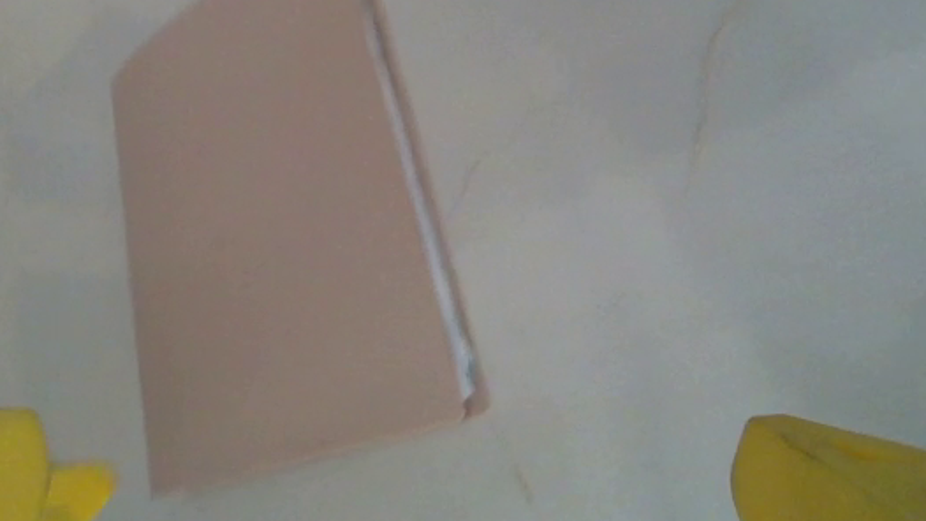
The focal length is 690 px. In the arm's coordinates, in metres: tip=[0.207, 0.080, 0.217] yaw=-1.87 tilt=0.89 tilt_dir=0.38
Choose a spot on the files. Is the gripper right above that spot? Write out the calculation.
Files: at (428, 252)
Going straight down, the gripper lands at: (733, 371)
Gap right in the image: about -0.135 m
Gap up in the image: about 0.051 m
Image right, in the arm's axes = (cos(yaw), sin(yaw)) = (cos(-1.87), sin(-1.87)) = (-0.295, -0.956)
Image up, in the arm's axes = (-sin(yaw), cos(yaw)) = (0.956, -0.295)
Move = gap right * image right + gap up * image up = -0.135 * (-0.295, -0.956) + 0.051 * (0.956, -0.295) = (0.089, 0.114) m
Goal = tip + move = (0.207, 0.080) + (0.089, 0.114) = (0.296, 0.194) m
Length of the move = sqrt(0.089^2 + 0.114^2) = 0.145 m
Lined up (within 0.02 m)? 0.145 >= 0.02, so no
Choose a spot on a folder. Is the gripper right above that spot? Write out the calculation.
Folder: at (279, 217)
Going straight down, the gripper lands at: (733, 371)
Gap right in the image: about -0.243 m
Gap up in the image: about 0.080 m
Image right, in the arm's axes = (cos(yaw), sin(yaw)) = (cos(-1.87), sin(-1.87)) = (-0.295, -0.956)
Image up, in the arm's axes = (-sin(yaw), cos(yaw)) = (0.956, -0.295)
Move = gap right * image right + gap up * image up = -0.243 * (-0.295, -0.956) + 0.080 * (0.956, -0.295) = (0.148, 0.209) m
Goal = tip + move = (0.207, 0.080) + (0.148, 0.209) = (0.355, 0.289) m
Length of the move = sqrt(0.148^2 + 0.209^2) = 0.256 m
Lined up (within 0.02 m)? 0.256 >= 0.02, so no
